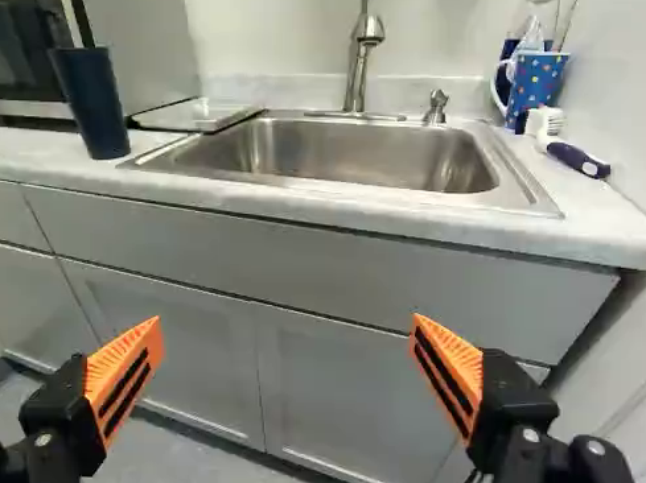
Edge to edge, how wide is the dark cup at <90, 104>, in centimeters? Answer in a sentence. Width-wise, the dark cup at <90, 104> comes in at 7.9 cm.
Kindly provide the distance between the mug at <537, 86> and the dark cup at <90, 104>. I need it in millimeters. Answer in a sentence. The mug at <537, 86> and the dark cup at <90, 104> are 822 mm apart.
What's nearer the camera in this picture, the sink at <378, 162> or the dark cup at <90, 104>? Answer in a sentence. Between the sink at <378, 162> and the dark cup at <90, 104>, the lens is nearest to the dark cup.
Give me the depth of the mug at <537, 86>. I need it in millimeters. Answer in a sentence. The range from the camera to the mug at <537, 86> is 607 mm.
